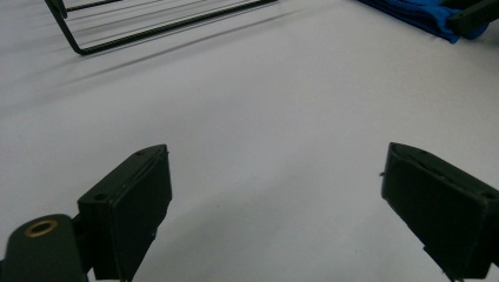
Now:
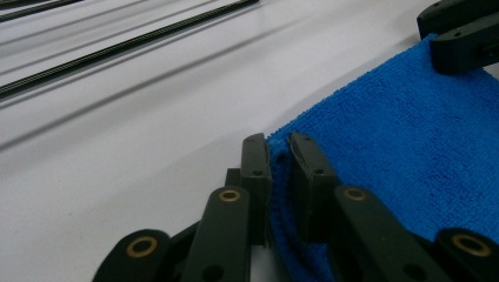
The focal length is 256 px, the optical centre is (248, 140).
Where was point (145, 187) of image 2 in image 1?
[227, 73]
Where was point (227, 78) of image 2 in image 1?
[264, 32]
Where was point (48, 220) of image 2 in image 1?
[181, 83]
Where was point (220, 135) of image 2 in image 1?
[264, 55]
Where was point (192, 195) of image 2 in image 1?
[252, 77]
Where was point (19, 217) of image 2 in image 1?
[167, 81]
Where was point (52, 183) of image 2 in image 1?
[179, 70]
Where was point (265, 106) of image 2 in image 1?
[287, 44]
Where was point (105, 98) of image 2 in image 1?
[198, 39]
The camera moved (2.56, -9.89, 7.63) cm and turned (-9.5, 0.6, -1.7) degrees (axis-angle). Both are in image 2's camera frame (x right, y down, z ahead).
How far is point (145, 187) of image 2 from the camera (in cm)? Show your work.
In image 1: (227, 73)
Lens distortion: small
Corrected for the turn = (227, 73) rotated by (9.5, -0.6, 1.7) degrees = (226, 24)
Parallax in y = 24 - 187 = -163 px
Pixels from centre = 24 - 140 = -116 px
Depth = (focal length · move down - pixels from centre · move ahead) / parallax = (256 · (-9.89) - (-116) · 7.63) / (-163) = (-2531.84 - (-885.08)) / (-163) = -1646.76 / (-163) = 10.1 cm
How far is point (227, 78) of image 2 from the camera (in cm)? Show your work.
In image 1: (264, 32)
Lens distortion: small
Corrected for the turn = (264, 32) rotated by (9.5, -0.6, 1.7) degrees = (267, -22)
Parallax in y = -22 - 78 = -100 px
Pixels from centre = -22 - 140 = -162 px
Depth = (focal length · move down - pixels from centre · move ahead) / parallax = (256 · (-9.89) - (-162) · 7.63) / (-100) = (-2531.84 - (-1236.06)) / (-100) = -1295.78 / (-100) = 13.0 cm
